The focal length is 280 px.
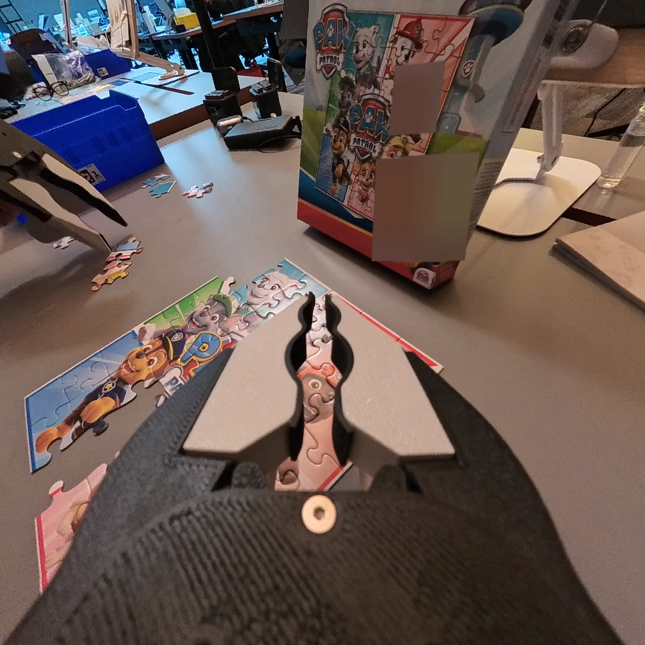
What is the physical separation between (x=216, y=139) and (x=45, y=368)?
0.549 m

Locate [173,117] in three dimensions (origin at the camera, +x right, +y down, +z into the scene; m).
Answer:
(-0.362, -0.498, 0.672)

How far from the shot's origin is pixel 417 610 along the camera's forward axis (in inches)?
1.58

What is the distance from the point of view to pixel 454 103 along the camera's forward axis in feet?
0.556

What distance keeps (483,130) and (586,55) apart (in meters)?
0.069

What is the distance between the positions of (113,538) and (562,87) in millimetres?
353

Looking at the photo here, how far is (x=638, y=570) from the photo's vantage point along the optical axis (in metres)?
0.126

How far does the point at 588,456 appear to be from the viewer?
155 mm

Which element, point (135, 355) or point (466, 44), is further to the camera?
point (135, 355)

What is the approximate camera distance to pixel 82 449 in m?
0.205

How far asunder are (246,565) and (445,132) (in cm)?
22.8

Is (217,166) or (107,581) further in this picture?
(217,166)

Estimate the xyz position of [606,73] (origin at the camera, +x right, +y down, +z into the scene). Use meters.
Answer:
(0.164, -0.144, 0.161)

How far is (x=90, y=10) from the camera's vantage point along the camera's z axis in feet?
13.033

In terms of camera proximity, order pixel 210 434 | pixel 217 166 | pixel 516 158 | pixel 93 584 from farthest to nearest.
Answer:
pixel 217 166
pixel 516 158
pixel 210 434
pixel 93 584

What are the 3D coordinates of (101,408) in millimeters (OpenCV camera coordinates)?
(-178, 69, 224)

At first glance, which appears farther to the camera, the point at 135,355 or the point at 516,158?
the point at 516,158

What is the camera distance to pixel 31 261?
0.392 meters

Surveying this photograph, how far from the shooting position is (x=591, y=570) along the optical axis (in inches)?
5.05

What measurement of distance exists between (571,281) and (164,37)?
4967 mm

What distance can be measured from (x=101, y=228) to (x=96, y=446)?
14.22 inches

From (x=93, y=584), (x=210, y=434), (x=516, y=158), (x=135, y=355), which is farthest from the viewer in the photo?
(x=516, y=158)

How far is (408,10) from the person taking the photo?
0.561 feet
